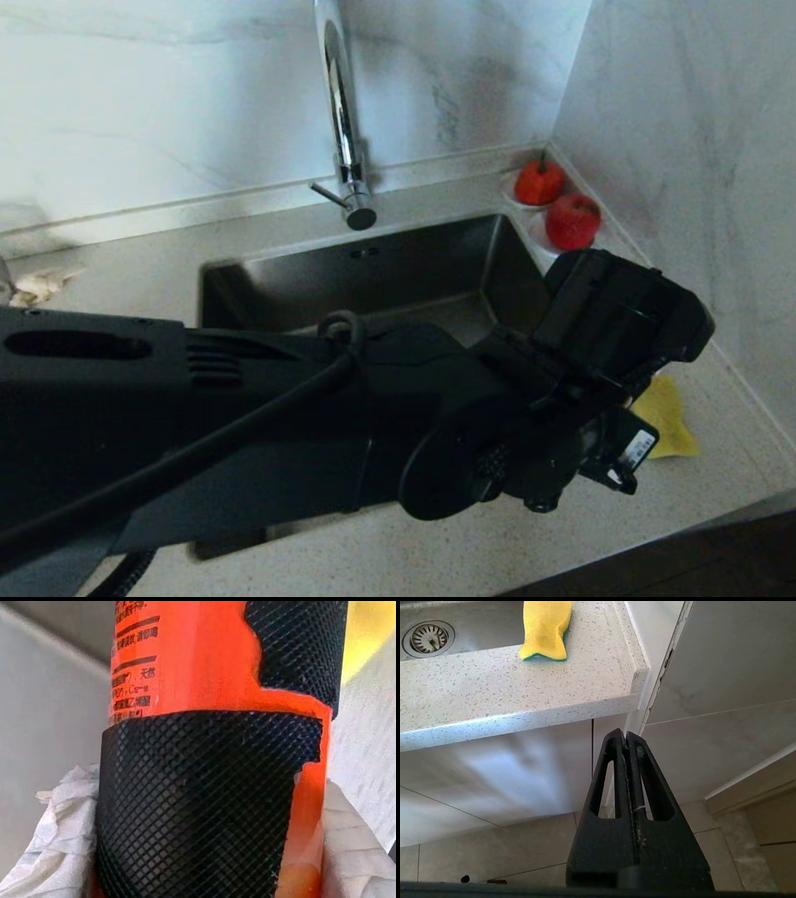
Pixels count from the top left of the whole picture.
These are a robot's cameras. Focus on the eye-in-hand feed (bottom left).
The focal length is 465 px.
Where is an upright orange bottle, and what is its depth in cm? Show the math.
Position in the image: (188, 646)
Endpoints: (100, 777), (323, 797)
Apparent size = √((323 − 100)² + (797 − 777)²) = 224 px
True size ≈ 5.1 cm
Depth = focal length × true size ÷ apparent size = 465 × 5.1 ÷ 224 = 10.6 cm
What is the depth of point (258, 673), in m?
0.10
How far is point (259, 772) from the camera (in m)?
0.10
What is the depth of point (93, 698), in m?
0.45
